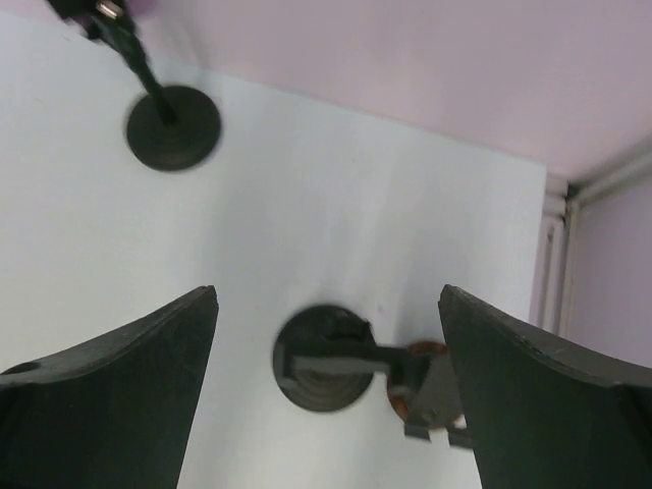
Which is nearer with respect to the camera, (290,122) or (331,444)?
(331,444)

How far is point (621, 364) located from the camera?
76 millimetres

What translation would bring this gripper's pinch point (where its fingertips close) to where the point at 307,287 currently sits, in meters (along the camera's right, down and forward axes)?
(-0.025, 0.028, 0.296)

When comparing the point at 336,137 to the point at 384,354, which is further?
the point at 336,137

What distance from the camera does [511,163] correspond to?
0.502 m

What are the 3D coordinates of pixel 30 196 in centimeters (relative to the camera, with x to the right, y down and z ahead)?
(-33.8, -5.8, 44.3)

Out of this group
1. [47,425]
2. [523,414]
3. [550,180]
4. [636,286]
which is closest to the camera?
[47,425]

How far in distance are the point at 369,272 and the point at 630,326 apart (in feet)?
0.877

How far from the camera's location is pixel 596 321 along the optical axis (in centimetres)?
43.6

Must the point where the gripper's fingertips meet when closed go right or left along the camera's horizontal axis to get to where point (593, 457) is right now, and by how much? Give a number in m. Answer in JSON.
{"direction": "right", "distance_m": 0.044}

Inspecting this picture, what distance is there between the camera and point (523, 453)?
0.278 ft

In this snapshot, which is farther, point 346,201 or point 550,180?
point 550,180

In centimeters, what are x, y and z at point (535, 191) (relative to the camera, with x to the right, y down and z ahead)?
(25.7, -7.1, 49.7)

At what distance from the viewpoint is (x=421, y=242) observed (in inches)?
18.50

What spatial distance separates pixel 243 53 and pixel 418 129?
0.227 m

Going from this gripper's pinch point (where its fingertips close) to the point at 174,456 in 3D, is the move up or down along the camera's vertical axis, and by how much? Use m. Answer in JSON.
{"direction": "down", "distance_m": 0.042}

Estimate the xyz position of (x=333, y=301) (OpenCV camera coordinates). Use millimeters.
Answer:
(3, 60, 444)

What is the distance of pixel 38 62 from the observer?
48.2 centimetres

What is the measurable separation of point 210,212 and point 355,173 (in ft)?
0.579

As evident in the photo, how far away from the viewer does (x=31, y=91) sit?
472 mm

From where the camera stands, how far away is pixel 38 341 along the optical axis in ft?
1.336

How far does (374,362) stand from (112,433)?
17.5 cm

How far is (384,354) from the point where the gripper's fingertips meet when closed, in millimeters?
108

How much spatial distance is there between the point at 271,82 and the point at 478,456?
46.9 centimetres

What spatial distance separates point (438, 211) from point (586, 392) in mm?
433

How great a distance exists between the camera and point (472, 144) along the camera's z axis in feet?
1.649

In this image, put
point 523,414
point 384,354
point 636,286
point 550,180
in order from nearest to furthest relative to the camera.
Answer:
1. point 523,414
2. point 384,354
3. point 636,286
4. point 550,180
